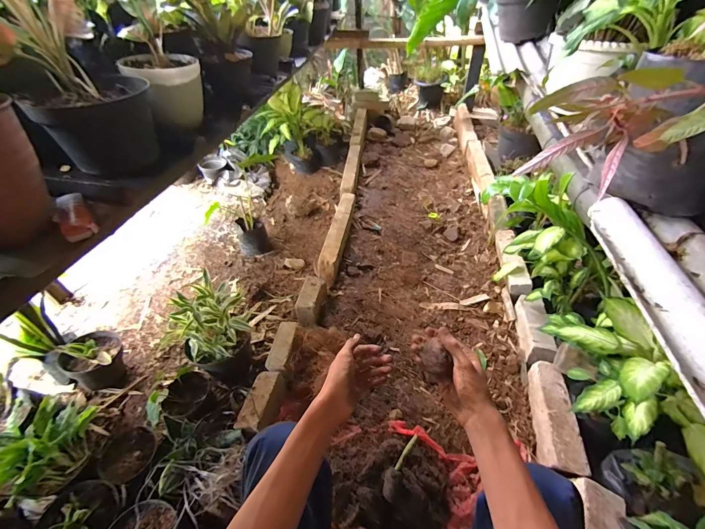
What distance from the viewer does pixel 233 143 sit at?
212.7cm

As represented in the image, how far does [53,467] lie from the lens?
0.811 m

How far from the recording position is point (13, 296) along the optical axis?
1.487 feet

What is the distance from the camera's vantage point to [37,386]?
1.123 metres

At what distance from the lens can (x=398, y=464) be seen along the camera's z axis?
806mm

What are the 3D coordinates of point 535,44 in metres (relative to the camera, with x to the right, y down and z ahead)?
(0.761, -0.915, 1.331)

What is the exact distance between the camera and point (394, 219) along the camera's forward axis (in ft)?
5.821

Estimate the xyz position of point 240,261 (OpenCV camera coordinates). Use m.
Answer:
(-0.549, -0.016, 1.577)

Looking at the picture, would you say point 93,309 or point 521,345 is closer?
point 521,345

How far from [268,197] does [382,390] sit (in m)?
1.367

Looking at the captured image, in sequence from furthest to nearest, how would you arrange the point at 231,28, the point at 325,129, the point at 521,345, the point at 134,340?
the point at 325,129 > the point at 134,340 > the point at 521,345 > the point at 231,28

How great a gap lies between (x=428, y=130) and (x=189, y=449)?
2414mm

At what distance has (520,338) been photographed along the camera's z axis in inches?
44.00

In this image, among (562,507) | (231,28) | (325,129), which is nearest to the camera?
(562,507)

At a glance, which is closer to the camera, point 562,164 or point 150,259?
point 562,164

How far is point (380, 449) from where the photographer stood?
87.7 centimetres

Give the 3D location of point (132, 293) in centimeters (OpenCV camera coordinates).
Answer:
(-97.7, 12.7, 142.4)

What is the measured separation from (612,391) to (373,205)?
1.410m

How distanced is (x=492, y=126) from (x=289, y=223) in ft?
5.556

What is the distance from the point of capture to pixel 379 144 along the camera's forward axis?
7.837 feet

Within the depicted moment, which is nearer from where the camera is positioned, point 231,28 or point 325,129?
point 231,28

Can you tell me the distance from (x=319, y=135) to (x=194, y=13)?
118.9 centimetres

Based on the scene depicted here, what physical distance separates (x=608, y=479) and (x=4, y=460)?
4.670 ft
